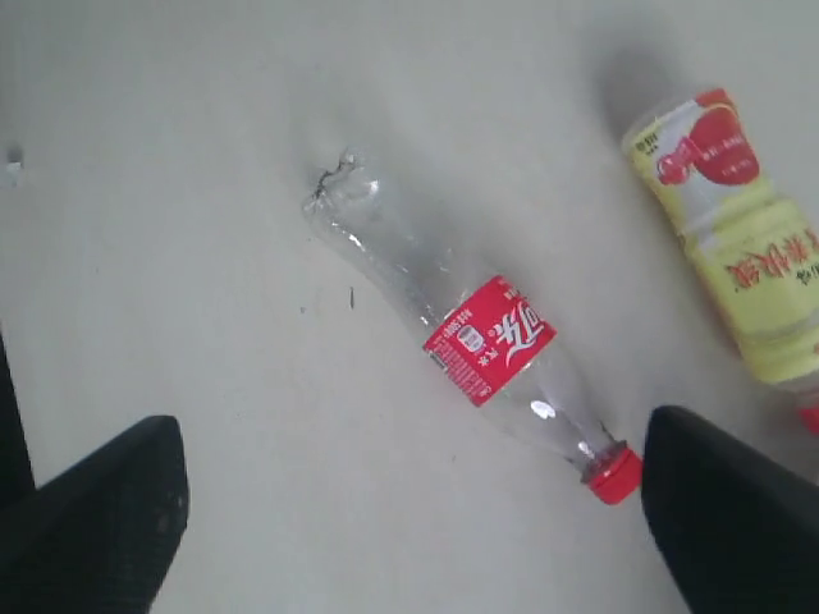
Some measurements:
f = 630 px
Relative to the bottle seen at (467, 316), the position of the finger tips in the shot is lower.
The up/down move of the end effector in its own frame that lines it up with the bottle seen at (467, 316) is 61 mm down.
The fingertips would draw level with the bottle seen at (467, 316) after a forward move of 207 mm.
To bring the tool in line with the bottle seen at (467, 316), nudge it right.
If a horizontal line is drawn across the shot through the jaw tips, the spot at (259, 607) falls below it.
